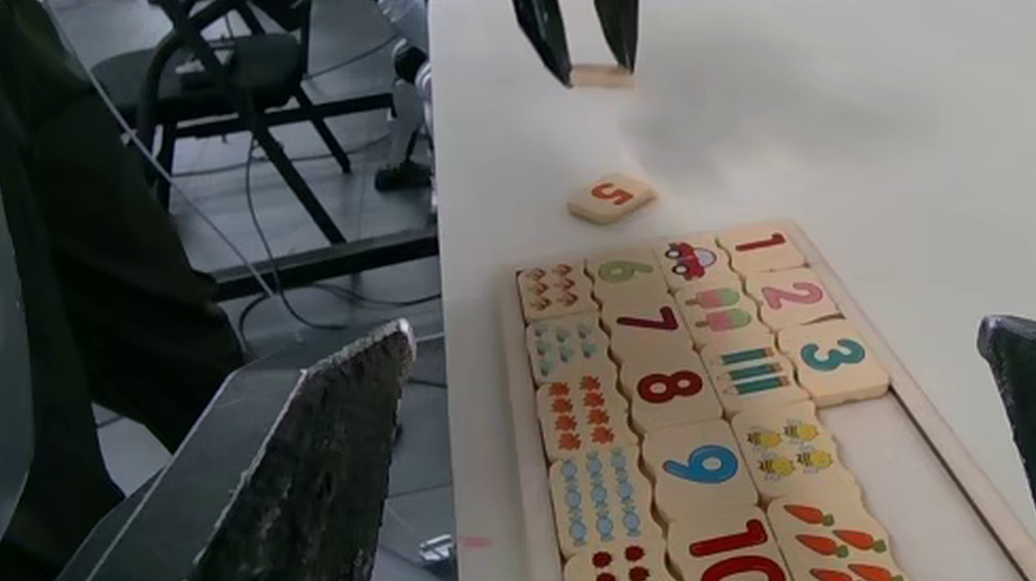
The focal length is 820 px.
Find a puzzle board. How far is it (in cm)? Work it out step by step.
Position in the image: (741, 434)
Opposite edges: (524, 507), (936, 413)
Size in the image = sqrt((936 - 524)^2 + (507 - 413)^2) = 423 px
Actual size: about 12.9 cm
Depth = focal length * actual size / size in the image = 820 * 12.9 / 423 = 25.0 cm
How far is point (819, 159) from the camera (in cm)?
40.9
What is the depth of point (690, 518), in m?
0.227
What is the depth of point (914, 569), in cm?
20.9
